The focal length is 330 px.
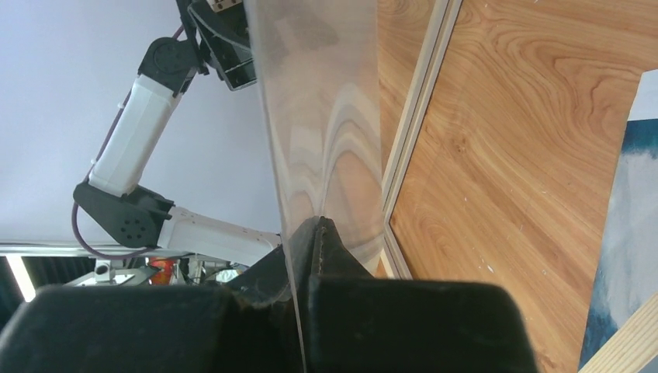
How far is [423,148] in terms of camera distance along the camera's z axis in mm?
412

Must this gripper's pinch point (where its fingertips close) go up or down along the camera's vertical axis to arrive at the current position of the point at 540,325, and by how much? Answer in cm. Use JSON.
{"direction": "down", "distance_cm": 8.2}

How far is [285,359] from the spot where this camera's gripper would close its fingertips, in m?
0.087

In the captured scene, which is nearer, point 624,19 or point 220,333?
point 220,333

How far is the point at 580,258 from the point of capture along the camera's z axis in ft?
0.690

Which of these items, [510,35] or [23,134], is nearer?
[510,35]

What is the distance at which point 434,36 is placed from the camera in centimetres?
37.7

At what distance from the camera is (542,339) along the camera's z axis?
23.2 cm

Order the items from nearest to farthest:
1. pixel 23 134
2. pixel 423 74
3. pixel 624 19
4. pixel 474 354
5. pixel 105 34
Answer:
pixel 474 354 < pixel 624 19 < pixel 423 74 < pixel 105 34 < pixel 23 134

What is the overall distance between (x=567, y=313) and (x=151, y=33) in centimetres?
75.6

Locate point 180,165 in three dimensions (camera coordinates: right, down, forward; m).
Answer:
(-0.351, -0.046, 0.804)

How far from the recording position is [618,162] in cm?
18.8

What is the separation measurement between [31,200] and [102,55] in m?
0.424

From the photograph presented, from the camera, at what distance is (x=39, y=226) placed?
836 mm

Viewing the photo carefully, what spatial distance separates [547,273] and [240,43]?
0.355m

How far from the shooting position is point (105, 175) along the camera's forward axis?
0.479 meters

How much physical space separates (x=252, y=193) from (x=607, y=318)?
783 mm

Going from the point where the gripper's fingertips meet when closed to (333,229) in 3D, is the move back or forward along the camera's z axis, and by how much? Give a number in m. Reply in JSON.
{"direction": "back", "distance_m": 0.026}

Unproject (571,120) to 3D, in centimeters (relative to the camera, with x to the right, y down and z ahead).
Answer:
(16.6, -4.3, 22.2)

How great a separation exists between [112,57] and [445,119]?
2.134 feet

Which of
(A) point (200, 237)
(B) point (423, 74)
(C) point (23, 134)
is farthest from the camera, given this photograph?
(C) point (23, 134)

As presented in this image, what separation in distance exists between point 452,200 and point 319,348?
34.3 cm

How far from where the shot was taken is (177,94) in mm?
469

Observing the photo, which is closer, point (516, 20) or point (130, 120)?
point (516, 20)

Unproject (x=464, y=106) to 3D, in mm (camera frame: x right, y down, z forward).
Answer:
(141, -79, 337)

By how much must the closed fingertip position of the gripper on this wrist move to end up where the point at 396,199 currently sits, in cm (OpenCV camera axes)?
(10.7, 0.3, 32.5)

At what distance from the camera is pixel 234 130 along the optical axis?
780 millimetres
